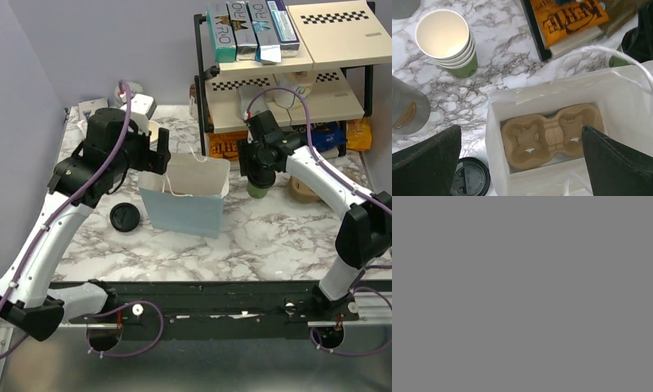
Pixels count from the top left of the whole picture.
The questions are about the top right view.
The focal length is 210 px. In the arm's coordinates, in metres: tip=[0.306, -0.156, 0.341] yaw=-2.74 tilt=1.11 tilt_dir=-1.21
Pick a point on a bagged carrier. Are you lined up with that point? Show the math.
Bagged carrier: at (550, 135)
Where the gripper would land if it went straight down: (516, 145)
Offset right in the picture: about 0.070 m
Offset up in the picture: about 0.019 m
Picture right, in the arm's axes = (cos(yaw), sin(yaw)) = (cos(-2.74), sin(-2.74)) = (-0.920, -0.391)
Picture up, in the arm's axes = (-sin(yaw), cos(yaw)) = (0.391, -0.920)
Move = offset right * picture right + offset up * picture up = 0.070 * (-0.920, -0.391) + 0.019 * (0.391, -0.920) = (-0.057, -0.045) m
Target = tip + move = (0.306, -0.156) + (-0.057, -0.045) = (0.249, -0.201) m
Distance to move = sqrt((-0.057)^2 + (-0.045)^2) = 0.073 m
Lined up (within 0.02 m)? 0.073 >= 0.02, so no
